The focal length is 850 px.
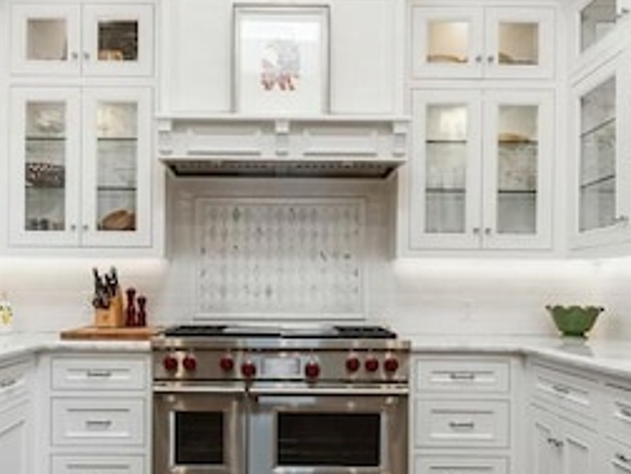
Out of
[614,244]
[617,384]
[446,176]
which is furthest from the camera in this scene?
[446,176]

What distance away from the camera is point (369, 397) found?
392cm

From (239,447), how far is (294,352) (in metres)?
0.51

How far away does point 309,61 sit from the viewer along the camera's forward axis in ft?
13.9

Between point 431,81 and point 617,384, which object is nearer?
point 617,384

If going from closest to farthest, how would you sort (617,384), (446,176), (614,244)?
(617,384)
(614,244)
(446,176)

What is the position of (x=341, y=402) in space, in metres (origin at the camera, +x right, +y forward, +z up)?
(0.12, 3.91, -0.77)

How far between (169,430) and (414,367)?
1180 mm

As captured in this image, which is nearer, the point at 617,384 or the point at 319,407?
the point at 617,384

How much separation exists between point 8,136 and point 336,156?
5.52 feet

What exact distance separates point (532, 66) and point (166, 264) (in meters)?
2.19

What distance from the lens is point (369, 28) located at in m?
4.30

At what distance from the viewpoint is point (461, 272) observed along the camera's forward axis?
4696 millimetres

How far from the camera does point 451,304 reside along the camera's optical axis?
4691 mm

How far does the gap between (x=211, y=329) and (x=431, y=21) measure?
1.95 metres

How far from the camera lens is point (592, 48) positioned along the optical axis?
4.18 metres

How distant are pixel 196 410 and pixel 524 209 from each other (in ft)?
6.52

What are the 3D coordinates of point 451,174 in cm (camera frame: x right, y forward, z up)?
(70, 449, 32)

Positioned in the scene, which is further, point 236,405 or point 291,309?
point 291,309

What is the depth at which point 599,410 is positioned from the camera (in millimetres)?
3076

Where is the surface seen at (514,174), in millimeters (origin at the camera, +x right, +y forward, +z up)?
(1029, 4511, 315)

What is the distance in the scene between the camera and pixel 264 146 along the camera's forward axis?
4.13 meters

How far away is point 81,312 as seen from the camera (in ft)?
15.1
